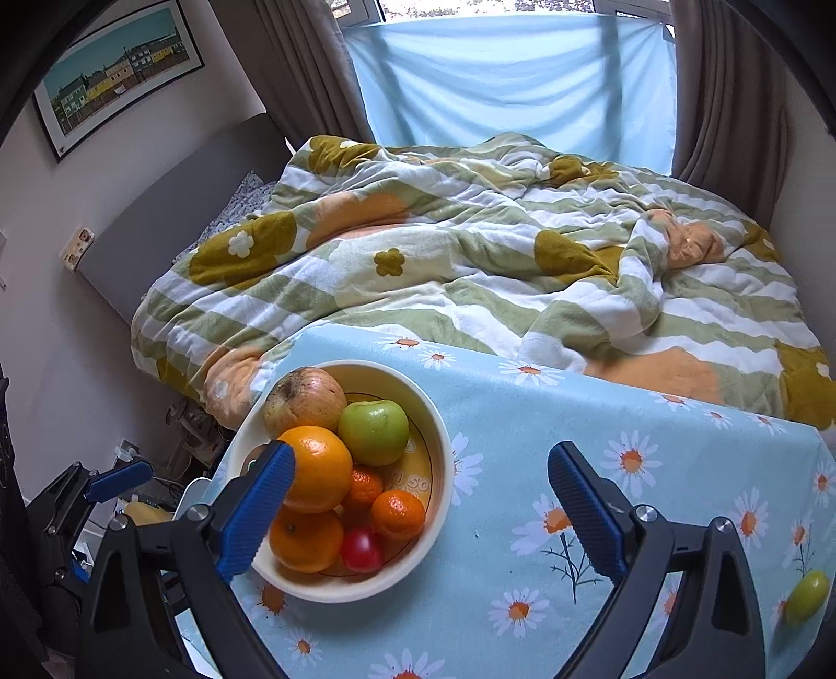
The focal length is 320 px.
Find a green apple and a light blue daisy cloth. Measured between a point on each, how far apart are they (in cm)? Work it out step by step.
Green apple: at (372, 430), depth ≈ 21.7 cm
Light blue daisy cloth: at (506, 593), depth ≈ 17.4 cm
Offset across the image ≈ 14.7 cm
Depth offset = 21.7 - 17.4 = 4.3 cm
Distance = √(offset across the image² + depth offset²) = √(14.7² + 4.3²) = 15.3 cm
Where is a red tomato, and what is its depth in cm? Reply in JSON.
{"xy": [361, 550], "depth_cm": 18.8}
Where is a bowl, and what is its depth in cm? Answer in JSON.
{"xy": [422, 470], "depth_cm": 23.6}
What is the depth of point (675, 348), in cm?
40.1
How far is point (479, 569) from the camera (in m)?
0.19
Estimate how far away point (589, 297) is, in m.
0.43
